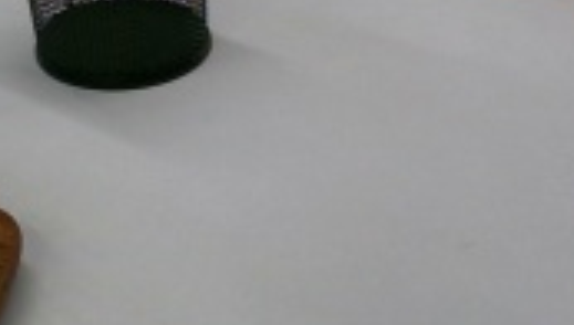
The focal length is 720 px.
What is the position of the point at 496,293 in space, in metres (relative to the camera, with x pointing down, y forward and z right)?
(0.039, 0.225, 0.062)

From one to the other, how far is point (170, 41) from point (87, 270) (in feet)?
0.398

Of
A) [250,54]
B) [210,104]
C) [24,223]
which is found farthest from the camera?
[250,54]

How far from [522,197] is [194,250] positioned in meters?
0.117

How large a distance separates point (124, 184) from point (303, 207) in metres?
0.065

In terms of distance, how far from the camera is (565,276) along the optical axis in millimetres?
232

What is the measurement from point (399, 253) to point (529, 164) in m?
0.074

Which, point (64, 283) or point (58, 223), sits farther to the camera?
point (58, 223)

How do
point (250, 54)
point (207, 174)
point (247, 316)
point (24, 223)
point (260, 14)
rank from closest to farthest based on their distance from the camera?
point (247, 316) < point (24, 223) < point (207, 174) < point (250, 54) < point (260, 14)

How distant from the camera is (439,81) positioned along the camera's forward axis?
0.325 meters

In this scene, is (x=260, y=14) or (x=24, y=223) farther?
(x=260, y=14)

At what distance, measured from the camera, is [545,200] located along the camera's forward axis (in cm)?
26.2

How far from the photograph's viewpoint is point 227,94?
0.309 metres

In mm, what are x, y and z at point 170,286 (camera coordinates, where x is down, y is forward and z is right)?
(38, 219, -36)

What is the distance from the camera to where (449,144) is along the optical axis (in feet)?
0.940

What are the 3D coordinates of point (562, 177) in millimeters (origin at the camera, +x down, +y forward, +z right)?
(5, 273, 99)

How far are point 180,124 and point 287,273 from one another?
0.091 m

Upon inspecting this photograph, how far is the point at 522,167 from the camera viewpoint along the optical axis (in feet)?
0.908

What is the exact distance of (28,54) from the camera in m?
0.329

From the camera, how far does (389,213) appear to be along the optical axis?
0.827ft

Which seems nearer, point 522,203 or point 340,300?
point 340,300

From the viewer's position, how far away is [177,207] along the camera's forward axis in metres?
0.248

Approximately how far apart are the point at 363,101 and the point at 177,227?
0.355 feet
